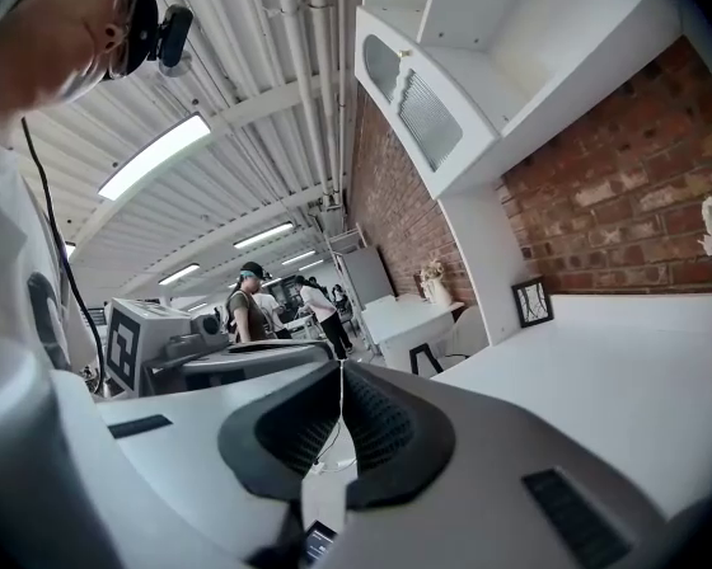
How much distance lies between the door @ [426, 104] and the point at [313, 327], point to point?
3254 millimetres.
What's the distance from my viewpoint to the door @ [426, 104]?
369 millimetres.
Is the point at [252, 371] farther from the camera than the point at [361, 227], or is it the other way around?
The point at [361, 227].
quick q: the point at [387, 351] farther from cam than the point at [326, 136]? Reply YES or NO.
NO.
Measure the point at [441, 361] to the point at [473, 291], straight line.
448 millimetres.
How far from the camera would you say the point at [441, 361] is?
1070 millimetres.
